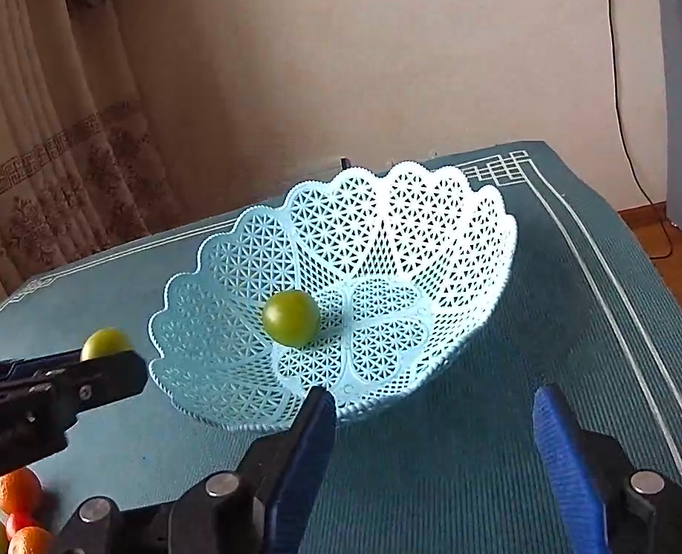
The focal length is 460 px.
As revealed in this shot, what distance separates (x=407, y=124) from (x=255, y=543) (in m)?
1.416

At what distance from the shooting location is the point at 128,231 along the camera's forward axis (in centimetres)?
114.9

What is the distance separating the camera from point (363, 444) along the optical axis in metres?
0.215

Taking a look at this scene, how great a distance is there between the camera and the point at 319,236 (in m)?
0.339

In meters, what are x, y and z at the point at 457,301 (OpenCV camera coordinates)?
(0.066, 0.014, 0.255)

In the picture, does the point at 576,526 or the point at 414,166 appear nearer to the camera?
the point at 576,526

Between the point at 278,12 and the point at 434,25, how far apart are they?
475 mm

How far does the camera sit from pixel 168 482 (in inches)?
9.11

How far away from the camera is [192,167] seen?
147.4cm

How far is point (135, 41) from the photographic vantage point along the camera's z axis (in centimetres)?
124.4

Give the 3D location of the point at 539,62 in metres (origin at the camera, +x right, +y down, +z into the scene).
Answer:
(0.595, -0.683, 1.219)

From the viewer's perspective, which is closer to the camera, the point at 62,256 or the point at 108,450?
the point at 108,450

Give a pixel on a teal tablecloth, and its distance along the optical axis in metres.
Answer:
[440, 531], 0.164 metres

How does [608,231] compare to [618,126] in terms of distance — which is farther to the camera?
[618,126]

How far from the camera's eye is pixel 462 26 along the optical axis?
1189 mm

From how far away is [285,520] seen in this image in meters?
0.078

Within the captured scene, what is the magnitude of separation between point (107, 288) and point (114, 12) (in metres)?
1.167

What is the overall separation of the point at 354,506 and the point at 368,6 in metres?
1.343
